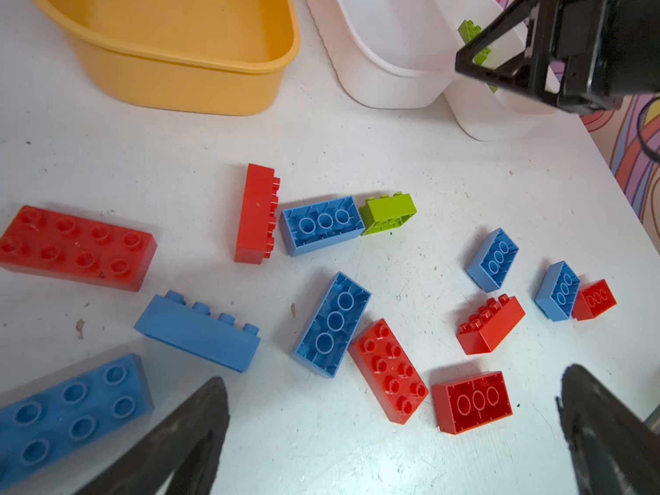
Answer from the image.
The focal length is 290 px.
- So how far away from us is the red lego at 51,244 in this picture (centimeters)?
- Roughly 16.1 cm.
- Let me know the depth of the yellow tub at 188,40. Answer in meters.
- Roughly 0.274 m.
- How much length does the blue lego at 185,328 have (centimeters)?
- Roughly 6.4 cm.
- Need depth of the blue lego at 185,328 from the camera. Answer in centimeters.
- Roughly 16.7 cm.
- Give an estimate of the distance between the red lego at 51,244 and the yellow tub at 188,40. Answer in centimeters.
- Roughly 20.6 cm.
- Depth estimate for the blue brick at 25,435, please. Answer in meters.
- Roughly 0.134 m.
